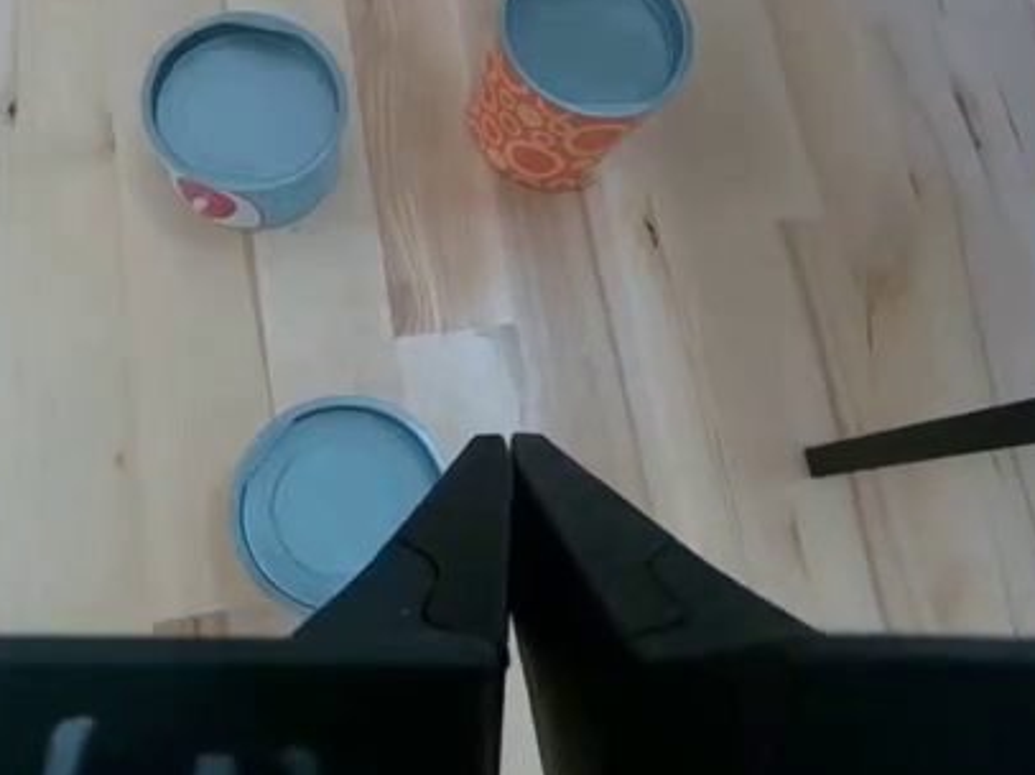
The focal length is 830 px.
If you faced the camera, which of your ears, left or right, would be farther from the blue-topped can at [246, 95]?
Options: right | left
left
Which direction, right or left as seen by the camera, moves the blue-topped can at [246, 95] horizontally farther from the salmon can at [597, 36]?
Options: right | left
left
